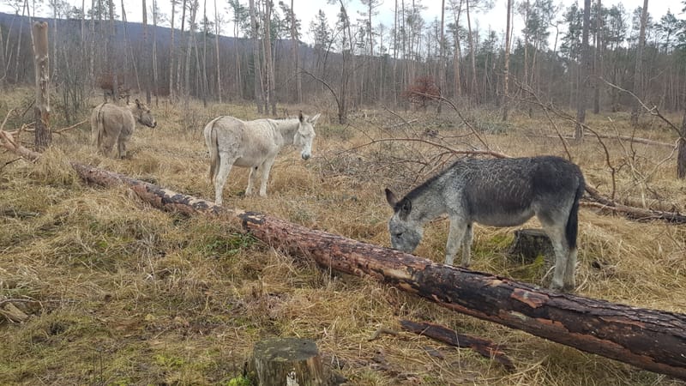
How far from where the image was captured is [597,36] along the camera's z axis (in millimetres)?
27797

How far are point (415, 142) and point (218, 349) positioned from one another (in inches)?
384

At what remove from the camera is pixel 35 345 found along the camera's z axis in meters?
3.32

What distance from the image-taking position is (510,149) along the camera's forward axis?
13117 mm

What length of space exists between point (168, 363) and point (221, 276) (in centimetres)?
170

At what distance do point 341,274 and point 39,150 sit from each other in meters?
9.01

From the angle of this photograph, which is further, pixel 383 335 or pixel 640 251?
pixel 640 251

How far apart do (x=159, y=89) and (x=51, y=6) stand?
1743 centimetres

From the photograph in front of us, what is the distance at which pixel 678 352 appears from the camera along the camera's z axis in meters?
2.64

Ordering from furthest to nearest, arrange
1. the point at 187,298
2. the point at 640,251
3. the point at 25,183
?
1. the point at 25,183
2. the point at 640,251
3. the point at 187,298

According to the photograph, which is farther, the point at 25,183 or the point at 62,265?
the point at 25,183

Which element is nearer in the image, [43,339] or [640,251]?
[43,339]

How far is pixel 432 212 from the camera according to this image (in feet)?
17.5

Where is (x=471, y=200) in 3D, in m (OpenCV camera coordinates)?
(1.52, 0.09, 5.05)

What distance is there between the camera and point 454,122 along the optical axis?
761 inches

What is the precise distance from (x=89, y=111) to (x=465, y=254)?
16228mm

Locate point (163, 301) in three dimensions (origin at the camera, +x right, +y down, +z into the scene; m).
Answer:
(-1.78, 1.07, 4.21)

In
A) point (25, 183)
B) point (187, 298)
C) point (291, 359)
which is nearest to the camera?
point (291, 359)

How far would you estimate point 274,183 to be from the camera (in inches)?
380

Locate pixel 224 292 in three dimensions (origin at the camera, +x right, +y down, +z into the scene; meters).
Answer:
(-1.23, 1.03, 4.42)

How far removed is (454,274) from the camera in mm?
3846

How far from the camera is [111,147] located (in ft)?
37.9

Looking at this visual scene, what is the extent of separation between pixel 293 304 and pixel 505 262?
3.04 meters
